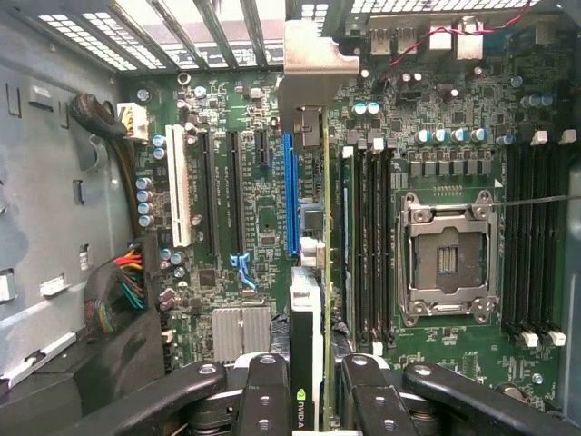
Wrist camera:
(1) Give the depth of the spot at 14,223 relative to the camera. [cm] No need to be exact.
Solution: 16 cm
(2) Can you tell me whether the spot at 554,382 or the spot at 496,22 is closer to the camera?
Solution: the spot at 496,22
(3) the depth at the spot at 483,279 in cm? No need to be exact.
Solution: 27 cm
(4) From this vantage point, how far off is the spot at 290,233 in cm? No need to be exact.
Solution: 26 cm
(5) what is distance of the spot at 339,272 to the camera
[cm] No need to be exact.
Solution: 27 cm
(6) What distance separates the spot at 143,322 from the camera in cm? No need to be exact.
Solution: 23 cm
